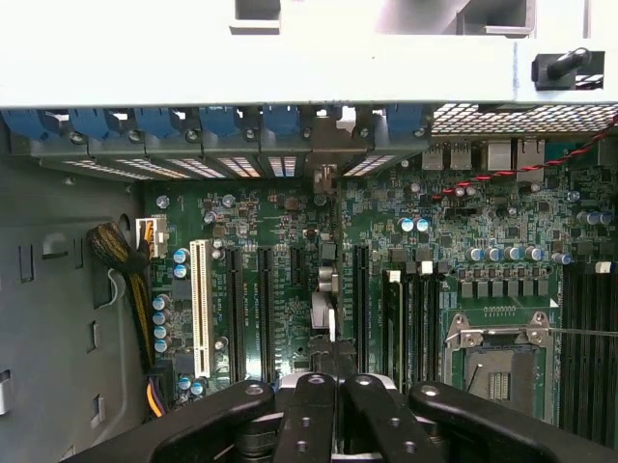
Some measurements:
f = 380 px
[request] How much larger is the depth of the card at (323,309) than that of pixel (77,88)?
(A) 91 mm
(B) 49 mm
[reply] (A)
[request] How much larger is the depth of pixel (573,125) than that of pixel (468,84)?
(A) 51 mm
(B) 99 mm
[reply] (B)
[request] How much larger is the depth of pixel (166,362) than that of pixel (352,55)?
(A) 148 mm
(B) 233 mm
[reply] (A)
[request] What's the camera's distance to pixel (231,422)?
(A) 326 mm
(B) 91 mm
(C) 172 mm
[reply] (B)
[request] I want to know how far pixel (26,78) is from the camera.
(A) 133 mm
(B) 63 mm
(C) 92 mm
(D) 43 mm
[reply] (C)
[request] Measure the straight-line distance from pixel (573,125) to pixel (166,362).
(A) 161 mm
(B) 272 mm
[reply] (B)
[request] Determine the distance from pixel (468,84) to the card at (323,309).
(A) 66 mm
(B) 119 mm
[reply] (B)
